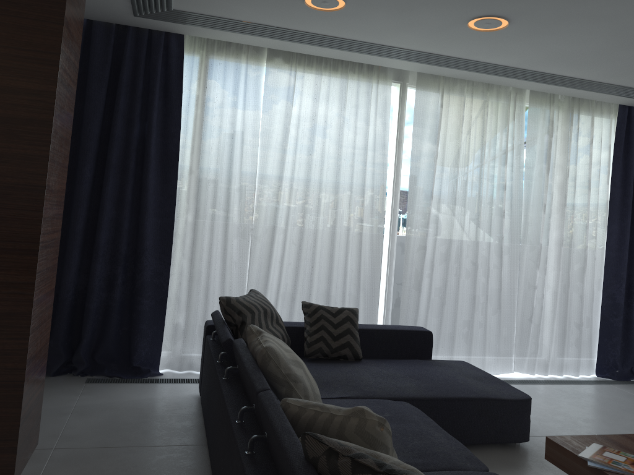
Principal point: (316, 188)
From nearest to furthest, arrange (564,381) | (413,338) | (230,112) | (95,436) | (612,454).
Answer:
(612,454), (95,436), (413,338), (230,112), (564,381)

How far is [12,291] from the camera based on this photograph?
2.34m

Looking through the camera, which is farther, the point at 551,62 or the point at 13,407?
the point at 551,62

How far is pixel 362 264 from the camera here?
4550 mm

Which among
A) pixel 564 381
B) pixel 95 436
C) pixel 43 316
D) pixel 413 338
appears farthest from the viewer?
pixel 564 381

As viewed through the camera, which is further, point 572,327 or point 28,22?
point 572,327

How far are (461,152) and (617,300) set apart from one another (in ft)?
6.78

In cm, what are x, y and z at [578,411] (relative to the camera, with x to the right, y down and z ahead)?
(191, 163, 398)

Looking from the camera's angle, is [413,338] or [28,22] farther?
[413,338]

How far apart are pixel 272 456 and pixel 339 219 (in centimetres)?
282

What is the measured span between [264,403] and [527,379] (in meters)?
3.66

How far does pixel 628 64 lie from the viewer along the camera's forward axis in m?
3.99

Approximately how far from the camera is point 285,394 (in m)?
2.29

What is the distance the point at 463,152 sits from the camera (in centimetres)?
479

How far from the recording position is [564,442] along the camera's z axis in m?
2.43

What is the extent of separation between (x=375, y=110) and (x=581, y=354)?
2963 mm

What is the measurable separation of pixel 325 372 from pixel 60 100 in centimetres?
206

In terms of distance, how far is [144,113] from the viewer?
4.12 m

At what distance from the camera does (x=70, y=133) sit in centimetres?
281

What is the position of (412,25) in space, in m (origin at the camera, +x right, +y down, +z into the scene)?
(0.62, -1.07, 3.57)

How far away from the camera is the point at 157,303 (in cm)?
407

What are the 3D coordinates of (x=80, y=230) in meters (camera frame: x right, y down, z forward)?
(-1.68, 0.30, 3.90)

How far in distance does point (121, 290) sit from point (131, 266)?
189 millimetres
